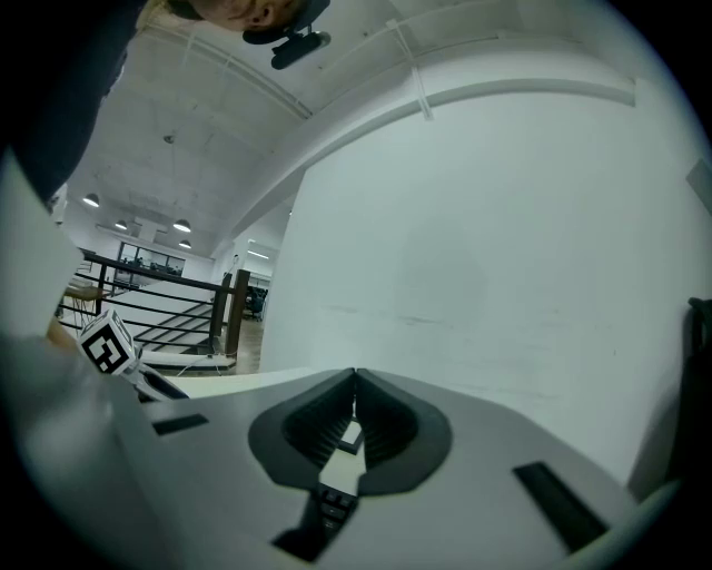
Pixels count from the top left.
1. I want to know how far the surface at (417, 239) is from the surface at (406, 159). Give it in m. Answer in JSON.
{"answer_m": 0.422}
2. How long would a straight line from the surface at (484, 157) to the surface at (265, 139) be in m? Answer in JSON.
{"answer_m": 3.707}
3. Is the surface at (265, 139) further away from the camera than the surface at (484, 157)? Answer in JSON.
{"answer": true}
